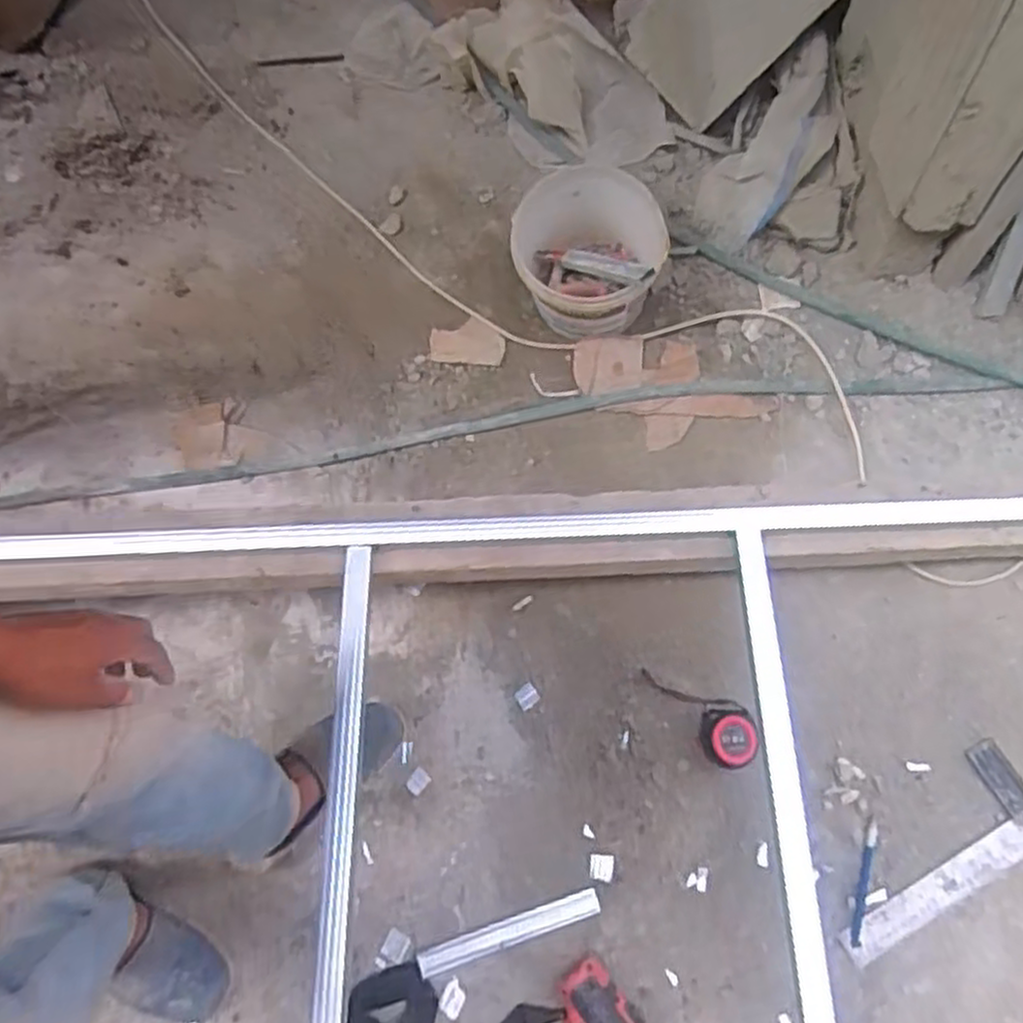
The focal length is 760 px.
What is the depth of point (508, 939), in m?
0.924
